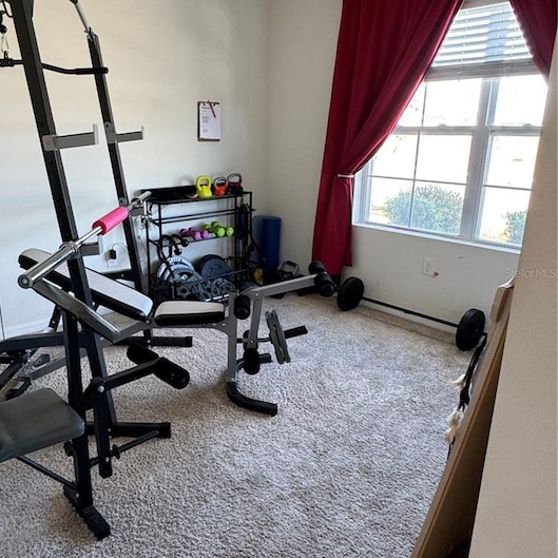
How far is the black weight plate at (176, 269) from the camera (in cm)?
380.9
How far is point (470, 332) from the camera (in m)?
3.168
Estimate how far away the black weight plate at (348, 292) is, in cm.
386.1
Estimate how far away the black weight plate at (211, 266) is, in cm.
410.5
